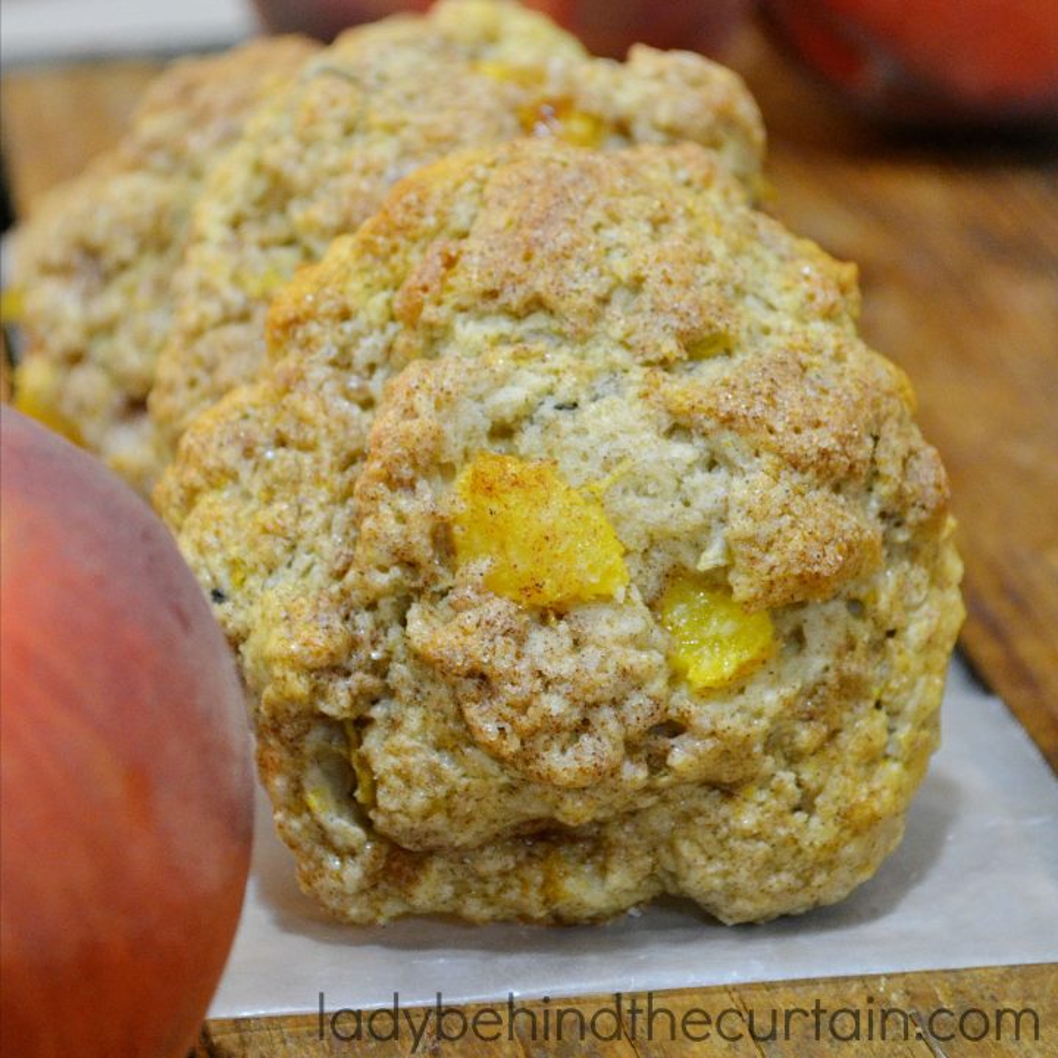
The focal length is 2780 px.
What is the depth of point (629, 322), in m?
0.281
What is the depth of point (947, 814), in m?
0.302
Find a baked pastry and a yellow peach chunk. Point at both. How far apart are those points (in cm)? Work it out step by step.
Baked pastry: at (575, 553), depth: about 26.7 cm
Yellow peach chunk: at (535, 534), depth: about 26.8 cm
Offset across the image: about 0.4 cm
Depth offset = 26.8 - 26.7 = 0.1 cm
Straight-line distance = sqrt(offset across the image^2 + depth offset^2) = sqrt(0.4^2 + 0.1^2) = 0.4 cm
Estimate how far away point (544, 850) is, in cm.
28.1
